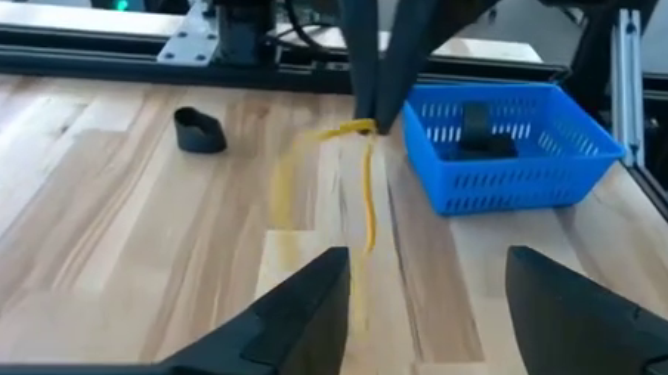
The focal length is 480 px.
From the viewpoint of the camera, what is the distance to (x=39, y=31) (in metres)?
0.529

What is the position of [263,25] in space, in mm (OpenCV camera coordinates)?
(-67, -157, 473)

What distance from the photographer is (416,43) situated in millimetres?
154

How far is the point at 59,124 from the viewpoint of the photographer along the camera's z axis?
0.430 metres

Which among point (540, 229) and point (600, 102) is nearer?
point (540, 229)

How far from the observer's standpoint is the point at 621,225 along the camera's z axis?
0.352 m

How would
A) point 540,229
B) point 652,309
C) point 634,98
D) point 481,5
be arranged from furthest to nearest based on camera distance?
point 634,98 → point 540,229 → point 652,309 → point 481,5

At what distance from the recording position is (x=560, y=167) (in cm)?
33.2

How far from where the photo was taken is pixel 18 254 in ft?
1.036

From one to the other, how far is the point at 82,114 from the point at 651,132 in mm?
583

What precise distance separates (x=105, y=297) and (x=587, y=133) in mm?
360

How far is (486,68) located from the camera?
0.531 metres

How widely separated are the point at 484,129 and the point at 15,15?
1.783 ft

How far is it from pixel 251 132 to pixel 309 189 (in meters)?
0.096

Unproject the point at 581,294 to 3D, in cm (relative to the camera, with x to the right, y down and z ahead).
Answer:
(4.1, 1.8, 7.5)

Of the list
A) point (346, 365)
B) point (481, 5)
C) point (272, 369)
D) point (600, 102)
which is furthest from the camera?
point (600, 102)

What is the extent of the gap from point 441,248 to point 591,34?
296 mm

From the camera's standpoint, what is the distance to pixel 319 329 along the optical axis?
0.255ft

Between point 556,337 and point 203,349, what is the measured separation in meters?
0.056

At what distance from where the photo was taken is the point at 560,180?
1.122 ft

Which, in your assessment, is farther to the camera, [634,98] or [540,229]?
[634,98]

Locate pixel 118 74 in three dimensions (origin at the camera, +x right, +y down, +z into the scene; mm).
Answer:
(-207, -110, 491)
